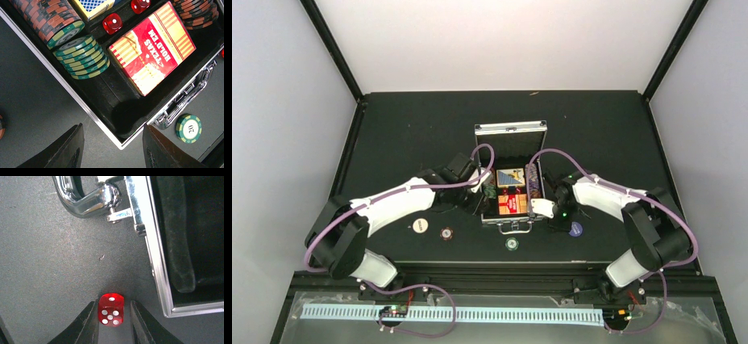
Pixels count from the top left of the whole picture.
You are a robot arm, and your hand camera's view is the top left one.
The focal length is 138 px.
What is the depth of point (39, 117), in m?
0.143
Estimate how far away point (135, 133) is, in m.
0.136
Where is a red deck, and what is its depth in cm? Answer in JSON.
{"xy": [152, 45], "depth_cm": 14.8}
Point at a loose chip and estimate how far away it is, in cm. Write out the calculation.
Location: (188, 128)
Opposite edges: (183, 141), (194, 115)
Size in the image = √((194 − 183)² + (141 − 115)²) = 28 px
True size ≈ 3.9 cm
Distance from the camera = focal length × true size / size in the image = 138 × 3.9 / 28 = 19.2 cm
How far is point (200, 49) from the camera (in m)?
0.166
